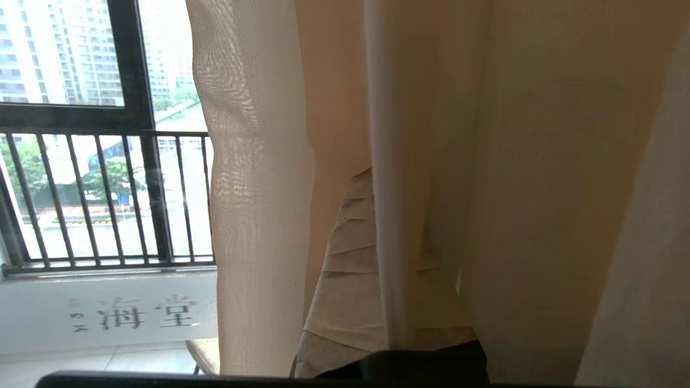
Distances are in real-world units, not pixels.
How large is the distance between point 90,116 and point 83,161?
8.44 inches

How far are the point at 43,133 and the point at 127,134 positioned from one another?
0.353 m

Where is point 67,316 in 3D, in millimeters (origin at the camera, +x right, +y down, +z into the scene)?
(-1417, 575, 1749)

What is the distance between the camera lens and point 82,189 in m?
1.665

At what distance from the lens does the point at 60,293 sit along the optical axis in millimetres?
1695

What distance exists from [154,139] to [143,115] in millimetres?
117

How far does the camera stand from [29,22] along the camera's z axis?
1454mm

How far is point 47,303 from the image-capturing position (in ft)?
5.593

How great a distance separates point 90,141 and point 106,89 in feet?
0.846

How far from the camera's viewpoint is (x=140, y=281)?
1.732 meters

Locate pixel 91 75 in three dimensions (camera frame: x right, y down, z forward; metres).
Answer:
(-1.156, -0.576, 1.548)

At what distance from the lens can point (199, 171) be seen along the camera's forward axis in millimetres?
1701

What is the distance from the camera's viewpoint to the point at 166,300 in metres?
1.794

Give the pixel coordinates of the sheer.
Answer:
[259, 215]

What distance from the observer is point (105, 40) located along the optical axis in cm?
150.3
